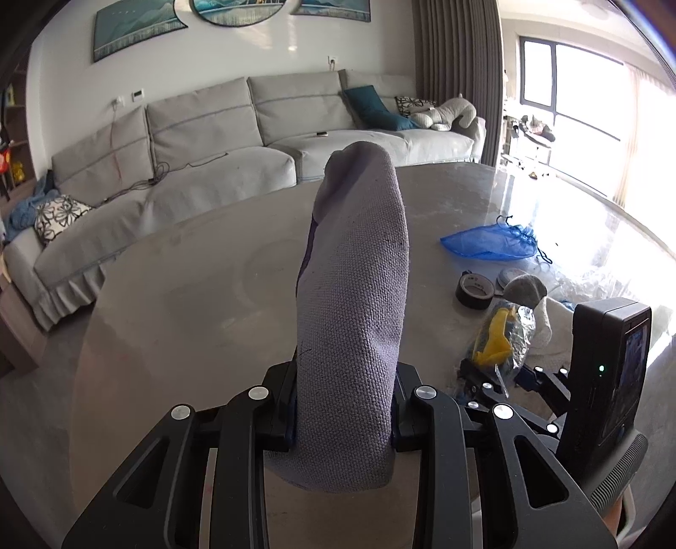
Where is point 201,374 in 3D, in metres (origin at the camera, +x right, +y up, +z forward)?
(-0.138, -0.092, 0.222)

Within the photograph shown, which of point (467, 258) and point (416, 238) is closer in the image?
point (467, 258)

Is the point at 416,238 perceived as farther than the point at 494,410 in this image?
Yes

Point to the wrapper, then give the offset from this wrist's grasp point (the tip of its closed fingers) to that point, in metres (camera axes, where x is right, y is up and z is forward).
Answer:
(503, 334), offset (0.135, -0.008, 0.050)

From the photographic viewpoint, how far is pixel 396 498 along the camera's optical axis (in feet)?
0.443

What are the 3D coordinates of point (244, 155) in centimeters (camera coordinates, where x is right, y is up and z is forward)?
(-45.8, 61.4, 108.7)

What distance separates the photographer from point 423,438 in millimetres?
61

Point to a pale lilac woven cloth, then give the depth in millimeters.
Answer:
[355,275], 85 millimeters

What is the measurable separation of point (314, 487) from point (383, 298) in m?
0.066

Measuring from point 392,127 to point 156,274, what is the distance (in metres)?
1.688

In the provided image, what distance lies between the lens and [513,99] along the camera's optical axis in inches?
93.79

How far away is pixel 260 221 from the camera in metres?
0.470

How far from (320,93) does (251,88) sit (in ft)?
1.660

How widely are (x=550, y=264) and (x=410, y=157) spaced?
1.305 m

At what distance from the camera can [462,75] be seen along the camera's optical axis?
1.581 m

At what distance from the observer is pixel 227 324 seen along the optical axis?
27.5cm

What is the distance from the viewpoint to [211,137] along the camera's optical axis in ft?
4.132

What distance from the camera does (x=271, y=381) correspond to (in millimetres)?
83

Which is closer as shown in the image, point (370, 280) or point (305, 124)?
point (370, 280)
